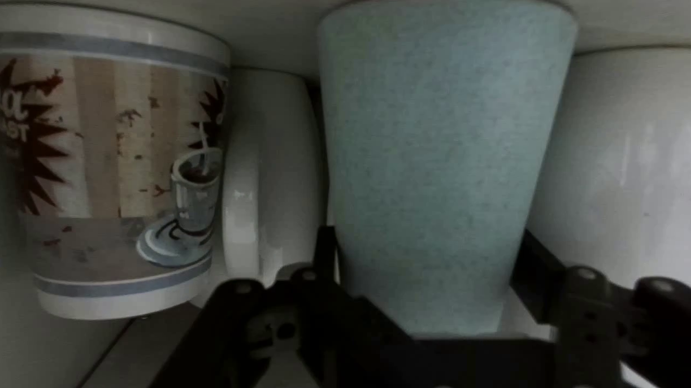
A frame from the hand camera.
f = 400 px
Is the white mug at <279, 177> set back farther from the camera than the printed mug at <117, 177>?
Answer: Yes.
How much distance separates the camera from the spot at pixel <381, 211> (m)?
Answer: 0.123 m.
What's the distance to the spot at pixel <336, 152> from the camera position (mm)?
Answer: 128 mm.
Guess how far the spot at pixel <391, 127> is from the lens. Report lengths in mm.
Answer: 110 mm.
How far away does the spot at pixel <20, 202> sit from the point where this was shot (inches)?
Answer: 5.9 in.
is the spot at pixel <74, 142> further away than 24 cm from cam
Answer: No.
